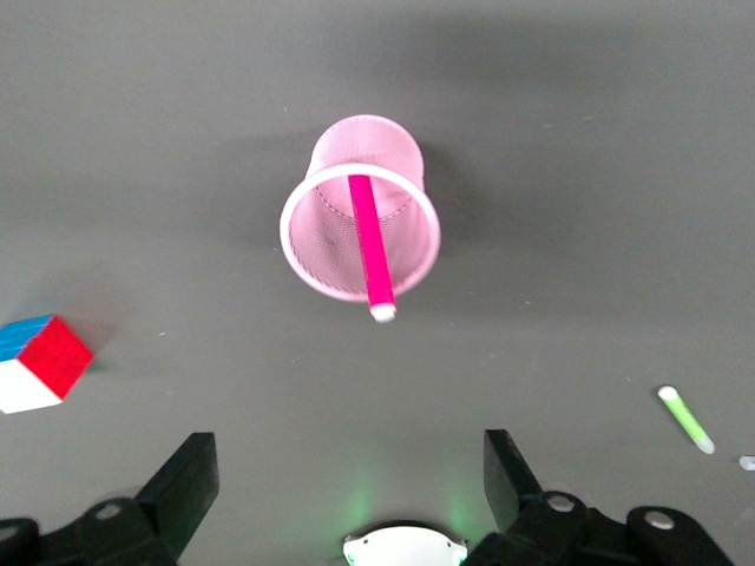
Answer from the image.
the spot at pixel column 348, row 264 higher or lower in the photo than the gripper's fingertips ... Higher.
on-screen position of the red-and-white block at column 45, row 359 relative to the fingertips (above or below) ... Above.
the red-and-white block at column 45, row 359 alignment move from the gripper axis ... Left by 294 mm and down by 24 mm.
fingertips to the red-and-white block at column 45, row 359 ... 383 mm.
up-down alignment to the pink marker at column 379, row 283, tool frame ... Up by 55 mm.
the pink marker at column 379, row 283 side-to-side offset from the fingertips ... Right by 9 mm.
